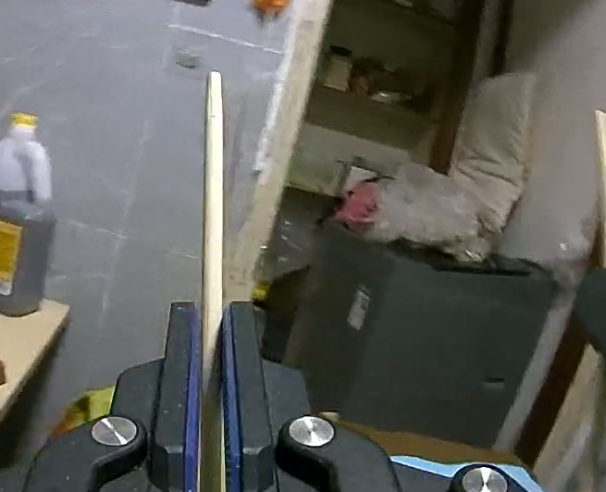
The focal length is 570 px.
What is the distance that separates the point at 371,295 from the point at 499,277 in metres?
0.32

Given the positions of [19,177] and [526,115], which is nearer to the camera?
[19,177]

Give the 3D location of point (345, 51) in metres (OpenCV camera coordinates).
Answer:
(0.174, -0.719, 2.039)

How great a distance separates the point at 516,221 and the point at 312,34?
1114 millimetres

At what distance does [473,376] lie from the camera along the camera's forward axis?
4.434 feet

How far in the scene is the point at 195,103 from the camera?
28.87 inches

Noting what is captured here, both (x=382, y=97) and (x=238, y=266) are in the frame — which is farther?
(x=382, y=97)

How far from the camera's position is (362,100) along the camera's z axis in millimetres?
2089

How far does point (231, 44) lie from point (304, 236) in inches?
52.96

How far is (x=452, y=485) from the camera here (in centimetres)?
7.7

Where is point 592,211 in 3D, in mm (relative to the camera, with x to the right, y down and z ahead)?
(725, -63, 1283)

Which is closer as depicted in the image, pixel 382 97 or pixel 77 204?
pixel 77 204

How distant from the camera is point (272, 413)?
91mm

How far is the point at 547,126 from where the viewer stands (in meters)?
1.56

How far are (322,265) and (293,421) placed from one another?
59.92 inches

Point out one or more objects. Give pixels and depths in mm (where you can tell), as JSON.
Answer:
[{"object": "pale wooden chopstick", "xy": [213, 197]}, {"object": "doorway", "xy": [479, 104], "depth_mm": 1852}]

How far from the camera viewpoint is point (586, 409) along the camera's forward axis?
97.5 cm

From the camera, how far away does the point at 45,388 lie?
2.563ft
